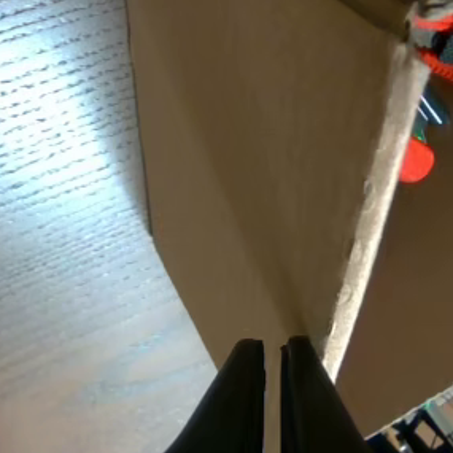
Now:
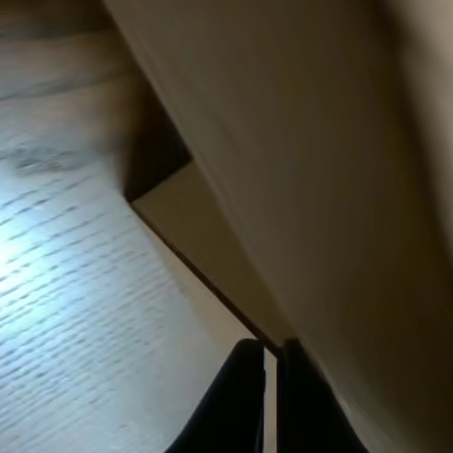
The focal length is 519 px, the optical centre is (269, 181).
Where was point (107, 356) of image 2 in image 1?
[119, 120]
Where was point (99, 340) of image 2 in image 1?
[110, 97]
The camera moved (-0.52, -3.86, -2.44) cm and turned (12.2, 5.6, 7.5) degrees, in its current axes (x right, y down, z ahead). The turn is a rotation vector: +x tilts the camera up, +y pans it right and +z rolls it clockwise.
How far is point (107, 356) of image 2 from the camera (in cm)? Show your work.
Match in image 1: (119, 120)
Lens distortion: small
With the camera's turn undone = (119, 120) rotated by (-12.2, -5.6, -7.5) degrees = (62, 255)
Shift in y = 255 − 356 = -101 px
Pixels from centre = 255 − 181 = 74 px
Depth = (focal length × move down − pixels from centre × move ahead) ÷ shift = (519 × (-3.86) − 74 × (-2.44)) ÷ (-101) = (-2003.34 − (-180.56)) ÷ (-101) = -1822.78 ÷ (-101) = 18.0 cm
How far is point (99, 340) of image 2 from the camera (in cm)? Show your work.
Match in image 1: (110, 97)
Lens distortion: small
With the camera's turn undone = (110, 97) rotated by (-12.2, -5.6, -7.5) degrees = (51, 232)
Shift in y = 232 − 340 = -108 px
Pixels from centre = 232 − 181 = 51 px
Depth = (focal length × move down − pixels from centre × move ahead) ÷ shift = (519 × (-3.86) − 51 × (-2.44)) ÷ (-108) = (-2003.34 − (-124.44)) ÷ (-108) = -1878.9 ÷ (-108) = 17.4 cm
